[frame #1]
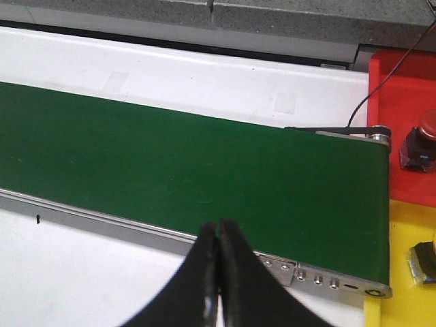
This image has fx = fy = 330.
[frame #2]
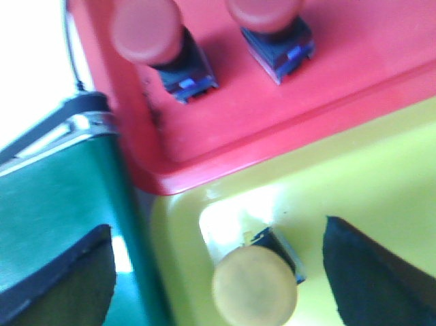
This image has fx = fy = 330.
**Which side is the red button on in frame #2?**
Left

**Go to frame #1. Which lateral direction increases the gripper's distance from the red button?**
Left

